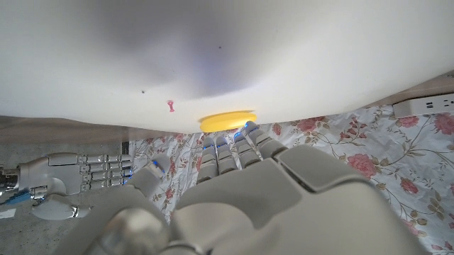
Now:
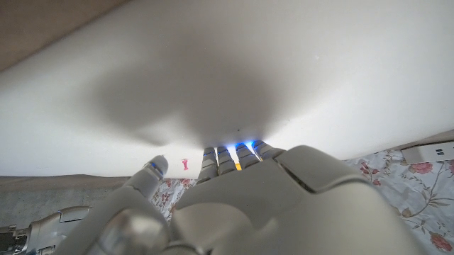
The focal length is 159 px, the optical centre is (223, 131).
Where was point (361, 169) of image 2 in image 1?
[350, 124]
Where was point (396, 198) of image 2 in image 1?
[378, 149]
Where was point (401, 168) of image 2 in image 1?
[389, 122]
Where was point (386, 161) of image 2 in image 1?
[376, 116]
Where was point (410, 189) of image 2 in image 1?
[392, 141]
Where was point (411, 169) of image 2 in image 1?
[397, 123]
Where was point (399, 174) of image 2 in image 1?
[385, 128]
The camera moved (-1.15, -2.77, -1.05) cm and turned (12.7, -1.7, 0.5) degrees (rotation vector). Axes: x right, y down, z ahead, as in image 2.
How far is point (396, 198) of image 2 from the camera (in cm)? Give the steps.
Same point in image 1: (378, 149)
Lens distortion: small, but non-square pixels can throw off triangulation
Depth by eye ≈ 48.3 cm
